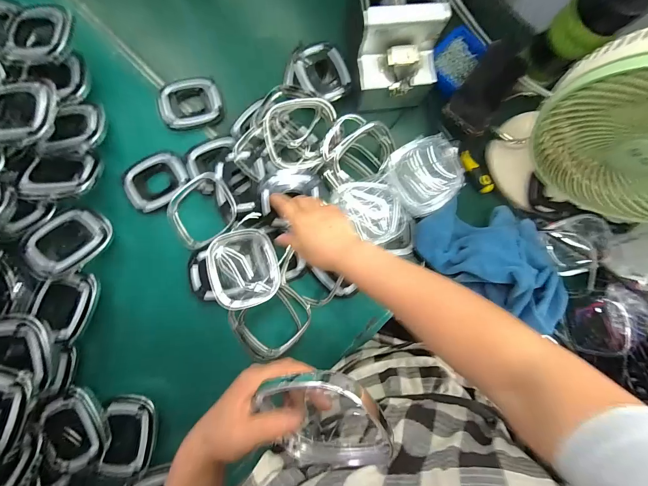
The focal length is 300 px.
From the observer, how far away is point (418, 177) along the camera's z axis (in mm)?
475

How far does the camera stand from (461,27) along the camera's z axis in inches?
21.20

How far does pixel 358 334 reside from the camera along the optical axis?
20.93 inches

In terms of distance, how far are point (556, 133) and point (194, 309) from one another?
61.3 cm

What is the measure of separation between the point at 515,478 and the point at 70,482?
2.076 ft

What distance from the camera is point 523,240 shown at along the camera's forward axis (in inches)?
19.89

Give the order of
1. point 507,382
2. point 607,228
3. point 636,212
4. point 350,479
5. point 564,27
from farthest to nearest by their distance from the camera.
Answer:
point 607,228
point 564,27
point 636,212
point 507,382
point 350,479

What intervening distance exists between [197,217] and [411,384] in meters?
0.432

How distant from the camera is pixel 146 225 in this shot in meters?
0.515

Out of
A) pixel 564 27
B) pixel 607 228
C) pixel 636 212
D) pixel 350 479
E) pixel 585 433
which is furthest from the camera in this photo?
pixel 607 228

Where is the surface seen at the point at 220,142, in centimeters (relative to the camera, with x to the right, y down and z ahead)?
(-18.4, -17.9, 52.4)

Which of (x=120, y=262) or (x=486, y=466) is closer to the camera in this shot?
(x=486, y=466)

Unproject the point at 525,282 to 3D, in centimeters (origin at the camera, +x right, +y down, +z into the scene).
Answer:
(32.5, 6.4, 47.6)

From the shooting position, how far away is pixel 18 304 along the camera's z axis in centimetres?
44.6

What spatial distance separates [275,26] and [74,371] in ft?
3.279

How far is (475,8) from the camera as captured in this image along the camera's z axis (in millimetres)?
636

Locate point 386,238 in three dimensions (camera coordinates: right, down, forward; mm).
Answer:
(104, -8, 491)

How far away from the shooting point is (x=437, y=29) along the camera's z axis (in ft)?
1.493

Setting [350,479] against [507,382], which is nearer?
[350,479]

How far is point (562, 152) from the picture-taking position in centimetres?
39.3

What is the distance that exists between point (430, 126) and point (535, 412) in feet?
1.696

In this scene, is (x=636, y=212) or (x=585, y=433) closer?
(x=585, y=433)

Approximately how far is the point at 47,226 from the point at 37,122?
161 mm
